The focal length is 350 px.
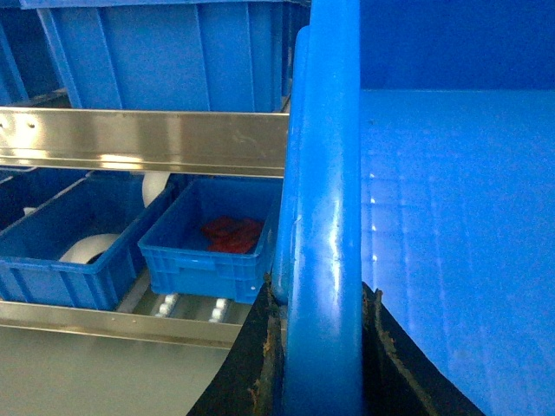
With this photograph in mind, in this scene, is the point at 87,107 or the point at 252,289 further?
the point at 252,289

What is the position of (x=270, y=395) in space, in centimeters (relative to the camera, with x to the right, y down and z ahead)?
(-0.3, 3.3, 6.4)

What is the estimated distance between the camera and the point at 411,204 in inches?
9.85

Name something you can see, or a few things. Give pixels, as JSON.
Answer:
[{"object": "grey roller rack", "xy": [140, 139]}, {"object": "white roll", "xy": [88, 250]}]

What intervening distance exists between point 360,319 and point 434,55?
24.3cm

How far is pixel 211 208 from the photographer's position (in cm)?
127.2

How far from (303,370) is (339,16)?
100 millimetres

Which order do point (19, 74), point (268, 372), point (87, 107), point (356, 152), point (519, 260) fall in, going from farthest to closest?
1. point (19, 74)
2. point (87, 107)
3. point (519, 260)
4. point (356, 152)
5. point (268, 372)

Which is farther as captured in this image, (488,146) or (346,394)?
(488,146)

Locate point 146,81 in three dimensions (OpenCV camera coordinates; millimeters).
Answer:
(-198, -195, 498)

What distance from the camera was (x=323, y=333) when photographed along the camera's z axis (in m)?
0.071

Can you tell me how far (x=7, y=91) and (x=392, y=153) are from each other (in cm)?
78.8

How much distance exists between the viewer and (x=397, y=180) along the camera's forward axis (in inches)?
10.08

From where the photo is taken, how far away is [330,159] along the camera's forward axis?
0.286 feet

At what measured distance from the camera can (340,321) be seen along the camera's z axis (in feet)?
0.239

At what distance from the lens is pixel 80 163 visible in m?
0.601

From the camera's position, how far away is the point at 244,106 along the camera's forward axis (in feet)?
1.641
